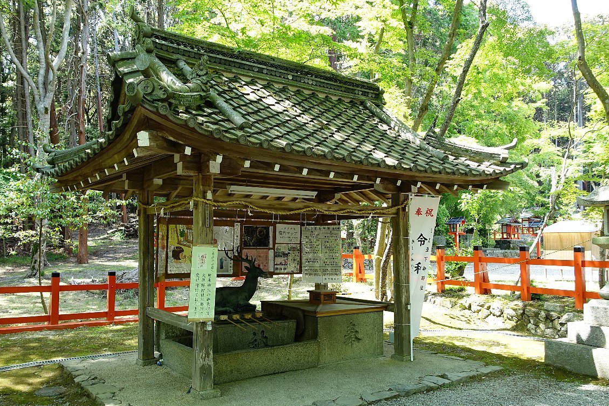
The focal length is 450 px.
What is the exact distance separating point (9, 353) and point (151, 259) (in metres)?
3.46

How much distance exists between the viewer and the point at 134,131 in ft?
14.7

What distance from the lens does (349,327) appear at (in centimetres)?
731

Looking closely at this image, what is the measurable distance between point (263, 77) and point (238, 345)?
4152 mm

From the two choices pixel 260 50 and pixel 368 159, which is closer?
pixel 368 159

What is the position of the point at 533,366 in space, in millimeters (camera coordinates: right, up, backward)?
(3714, -2658, -7315)

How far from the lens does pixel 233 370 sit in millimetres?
6047

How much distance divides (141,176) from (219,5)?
22.9ft

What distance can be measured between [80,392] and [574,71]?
1605 centimetres

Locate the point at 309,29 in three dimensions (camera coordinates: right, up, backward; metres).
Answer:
(0.14, 4.79, -12.37)

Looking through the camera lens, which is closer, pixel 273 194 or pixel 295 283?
pixel 273 194

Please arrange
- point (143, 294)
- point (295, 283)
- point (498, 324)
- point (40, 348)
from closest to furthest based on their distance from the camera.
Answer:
point (143, 294), point (40, 348), point (498, 324), point (295, 283)

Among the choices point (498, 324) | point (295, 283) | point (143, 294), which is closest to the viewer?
point (143, 294)

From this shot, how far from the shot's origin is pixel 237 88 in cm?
653

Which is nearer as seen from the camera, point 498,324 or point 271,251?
point 271,251

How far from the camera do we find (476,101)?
1903 centimetres

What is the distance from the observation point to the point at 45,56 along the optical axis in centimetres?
1560

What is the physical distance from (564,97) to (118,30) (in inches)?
1650

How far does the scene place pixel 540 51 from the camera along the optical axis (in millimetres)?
11443

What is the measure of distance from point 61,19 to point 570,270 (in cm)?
2897

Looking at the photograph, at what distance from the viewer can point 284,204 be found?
836 centimetres

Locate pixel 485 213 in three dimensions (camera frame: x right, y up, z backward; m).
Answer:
(9.30, -0.54, -23.12)

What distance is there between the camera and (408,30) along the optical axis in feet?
39.6
